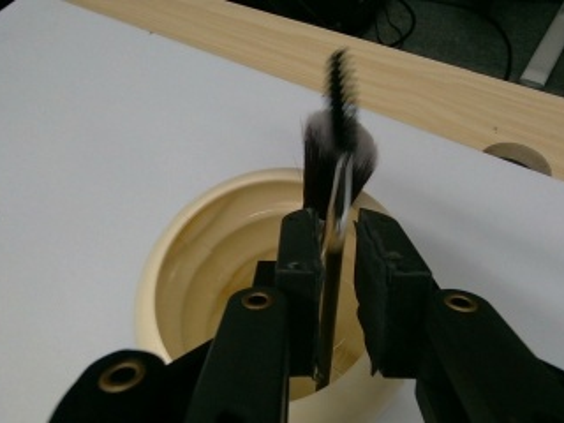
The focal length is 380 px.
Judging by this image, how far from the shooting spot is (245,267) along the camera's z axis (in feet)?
0.624

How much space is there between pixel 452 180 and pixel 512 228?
0.046 meters

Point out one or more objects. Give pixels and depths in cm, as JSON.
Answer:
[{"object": "blurred brush handle", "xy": [339, 133], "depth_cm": 9.6}]

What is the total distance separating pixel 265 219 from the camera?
172 mm

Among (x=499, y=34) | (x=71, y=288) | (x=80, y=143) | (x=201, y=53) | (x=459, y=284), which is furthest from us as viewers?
(x=499, y=34)

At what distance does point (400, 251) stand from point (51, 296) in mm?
250

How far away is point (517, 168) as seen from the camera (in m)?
0.241

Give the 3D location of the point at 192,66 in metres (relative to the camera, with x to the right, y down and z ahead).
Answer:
(-0.080, -0.130, 0.346)

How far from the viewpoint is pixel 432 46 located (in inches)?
49.33

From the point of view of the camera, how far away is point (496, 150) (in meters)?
0.275

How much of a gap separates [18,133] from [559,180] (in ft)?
1.375

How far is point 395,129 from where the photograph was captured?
274 millimetres

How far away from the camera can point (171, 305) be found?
142mm

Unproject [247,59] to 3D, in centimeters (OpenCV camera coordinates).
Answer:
(-3.3, -14.8, 37.2)

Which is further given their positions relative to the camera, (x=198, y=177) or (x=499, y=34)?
(x=499, y=34)

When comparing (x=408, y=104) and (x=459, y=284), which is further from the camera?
(x=408, y=104)

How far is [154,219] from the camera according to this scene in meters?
0.269

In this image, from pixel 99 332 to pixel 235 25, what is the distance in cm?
32.3
